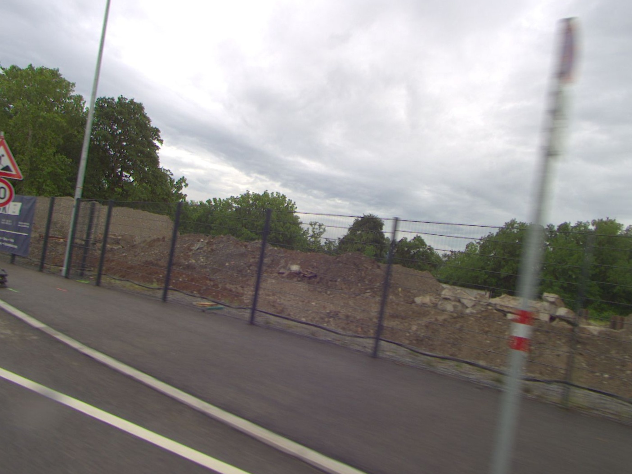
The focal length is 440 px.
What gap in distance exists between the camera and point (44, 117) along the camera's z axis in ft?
181

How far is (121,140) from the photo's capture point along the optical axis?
223ft

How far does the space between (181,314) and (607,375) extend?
11892 mm

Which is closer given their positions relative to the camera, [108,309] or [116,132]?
[108,309]

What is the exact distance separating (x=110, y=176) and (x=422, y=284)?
58.5m

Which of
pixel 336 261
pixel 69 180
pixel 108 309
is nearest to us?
pixel 108 309

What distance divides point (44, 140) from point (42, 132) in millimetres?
1106

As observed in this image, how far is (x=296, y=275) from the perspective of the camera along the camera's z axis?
2435 cm

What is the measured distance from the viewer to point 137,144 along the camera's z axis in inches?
2608

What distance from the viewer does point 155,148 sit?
66.2 m

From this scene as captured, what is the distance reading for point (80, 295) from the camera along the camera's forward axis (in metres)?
9.01

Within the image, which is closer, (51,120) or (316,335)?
(316,335)

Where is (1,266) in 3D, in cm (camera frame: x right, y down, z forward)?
(-899, 81, 1229)

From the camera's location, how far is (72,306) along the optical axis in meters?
7.51

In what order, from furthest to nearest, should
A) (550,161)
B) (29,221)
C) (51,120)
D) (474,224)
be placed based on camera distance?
(51,120) → (29,221) → (474,224) → (550,161)

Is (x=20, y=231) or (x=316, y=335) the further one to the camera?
(x=20, y=231)

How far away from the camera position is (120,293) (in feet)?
32.3

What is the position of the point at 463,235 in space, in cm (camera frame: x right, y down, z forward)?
(203, -1, 623)

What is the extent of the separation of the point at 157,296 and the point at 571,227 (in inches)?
3436

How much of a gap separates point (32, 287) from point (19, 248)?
15.6 feet

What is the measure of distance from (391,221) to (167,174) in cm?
6811

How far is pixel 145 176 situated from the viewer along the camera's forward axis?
65.7 meters

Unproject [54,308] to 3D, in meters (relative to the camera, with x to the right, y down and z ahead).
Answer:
(-4.38, 1.15, 7.21)
